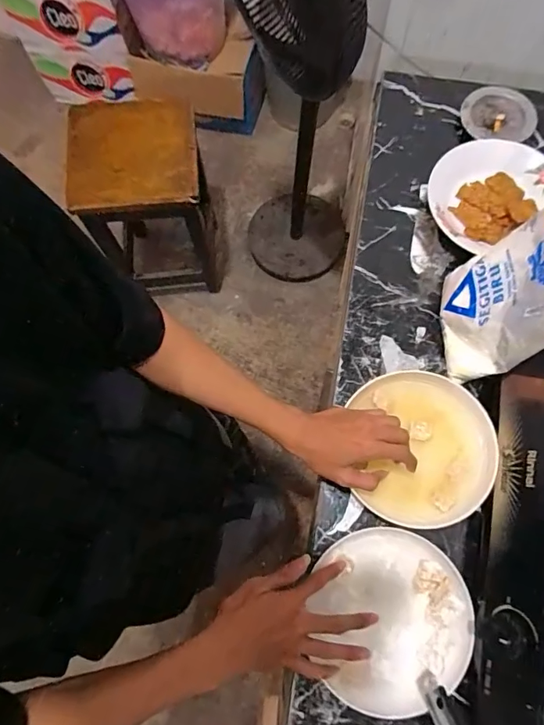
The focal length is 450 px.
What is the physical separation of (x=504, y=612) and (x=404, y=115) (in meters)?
0.711

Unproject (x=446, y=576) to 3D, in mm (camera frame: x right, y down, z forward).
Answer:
(204, 250, 496)

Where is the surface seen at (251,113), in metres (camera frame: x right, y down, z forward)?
(-0.068, -0.890, 1.673)

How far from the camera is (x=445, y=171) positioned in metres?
0.667

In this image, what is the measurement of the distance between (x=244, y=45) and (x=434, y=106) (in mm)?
949

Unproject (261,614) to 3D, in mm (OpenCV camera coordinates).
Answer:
(-9, 263, 448)

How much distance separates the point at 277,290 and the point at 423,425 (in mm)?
1005

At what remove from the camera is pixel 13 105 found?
168.0 cm

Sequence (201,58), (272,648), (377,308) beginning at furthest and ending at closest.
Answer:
(201,58), (377,308), (272,648)

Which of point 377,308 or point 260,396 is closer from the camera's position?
point 260,396

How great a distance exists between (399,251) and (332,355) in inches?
30.00

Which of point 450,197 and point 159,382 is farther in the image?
point 450,197

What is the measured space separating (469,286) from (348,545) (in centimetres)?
35.0

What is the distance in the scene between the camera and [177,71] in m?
1.476

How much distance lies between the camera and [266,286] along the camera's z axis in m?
1.504

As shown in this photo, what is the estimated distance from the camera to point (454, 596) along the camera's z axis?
19.32 inches

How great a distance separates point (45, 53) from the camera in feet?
4.984

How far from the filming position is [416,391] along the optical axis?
0.563m

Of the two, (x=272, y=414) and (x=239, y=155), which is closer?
(x=272, y=414)

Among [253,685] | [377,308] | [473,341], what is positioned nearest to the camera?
[473,341]

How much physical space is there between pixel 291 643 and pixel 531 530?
0.292 meters

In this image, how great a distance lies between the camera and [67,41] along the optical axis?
57.29 inches

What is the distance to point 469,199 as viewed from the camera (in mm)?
666
